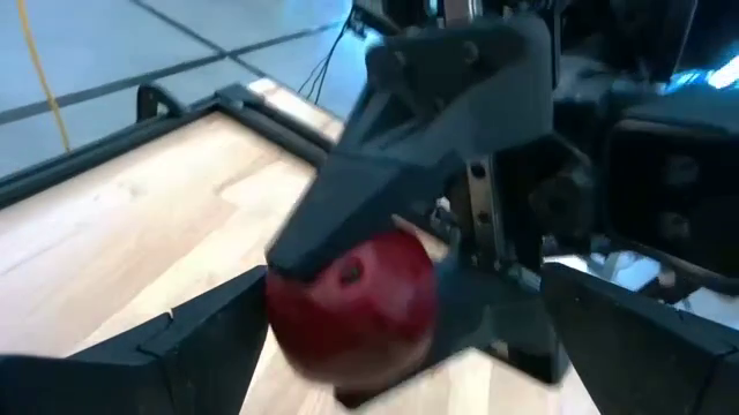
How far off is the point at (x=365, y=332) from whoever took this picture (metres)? 0.080 m from the camera.
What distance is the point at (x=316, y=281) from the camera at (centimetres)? Its depth is about 8.2 cm.
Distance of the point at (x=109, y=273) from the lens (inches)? Estimated at 14.1 in.
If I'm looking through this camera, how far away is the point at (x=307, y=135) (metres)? It's about 0.640 m away.
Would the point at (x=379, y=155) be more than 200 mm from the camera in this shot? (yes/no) no
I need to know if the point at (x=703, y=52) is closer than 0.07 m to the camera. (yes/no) no
